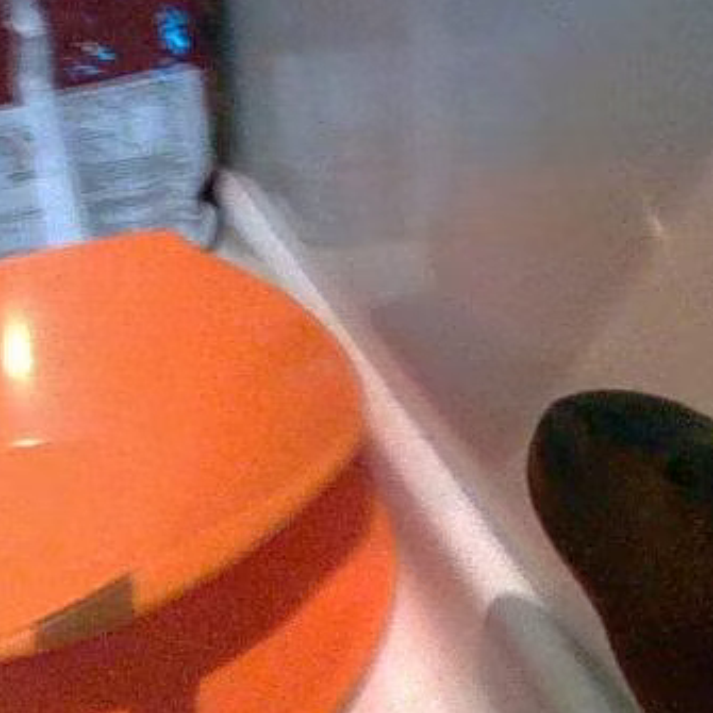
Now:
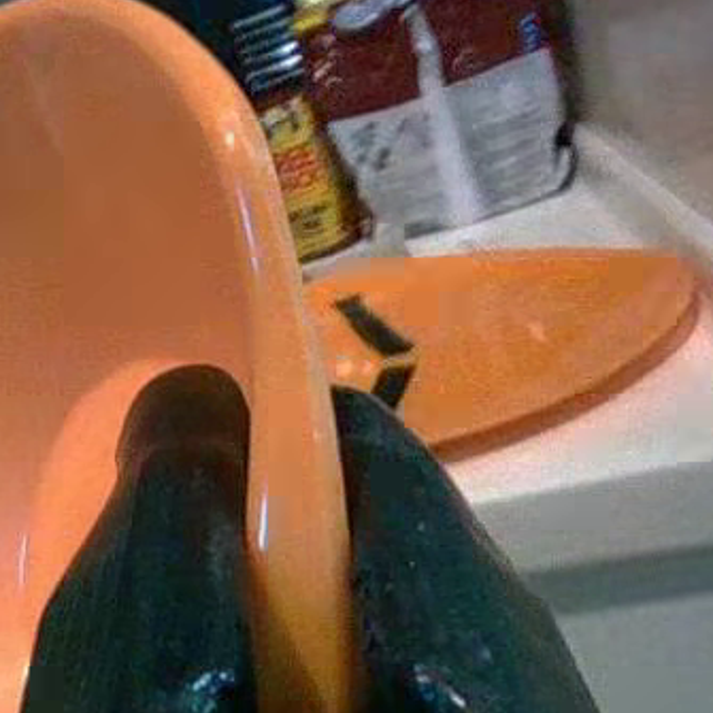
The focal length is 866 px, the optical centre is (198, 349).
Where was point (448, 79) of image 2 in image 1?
[60, 84]
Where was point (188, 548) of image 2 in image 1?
on the gripper
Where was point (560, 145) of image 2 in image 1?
[204, 203]
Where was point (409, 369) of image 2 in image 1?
out of view
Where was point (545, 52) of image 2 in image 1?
[193, 71]
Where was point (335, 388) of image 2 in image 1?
on the gripper
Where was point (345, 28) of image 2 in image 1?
out of view
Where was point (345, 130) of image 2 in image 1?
out of view
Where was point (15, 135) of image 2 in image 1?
out of view
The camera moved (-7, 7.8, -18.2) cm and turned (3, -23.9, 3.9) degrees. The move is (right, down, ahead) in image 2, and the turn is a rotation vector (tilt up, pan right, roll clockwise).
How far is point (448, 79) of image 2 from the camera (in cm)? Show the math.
Match in image 1: (60, 84)
Lens distortion: small
With the camera's turn undone = (60, 84) rotated by (-3, 23.9, -3.9) degrees = (410, 127)
Disparity in y = 127 − 79 = 48 px
Pixels from centre = 127 − 349 = -222 px
Depth = (focal length × move down − pixels from centre × move ahead) ÷ disparity = (866 × 7.8 − (-222) × (-18.2)) ÷ 48 = (6754.8 − 4040.4) ÷ 48 = 2714.4 ÷ 48 = 56.6 cm
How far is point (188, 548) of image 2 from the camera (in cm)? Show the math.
Match in image 1: it moves with the camera, so can't triangulate
Estimated depth ≈ 6.2 cm
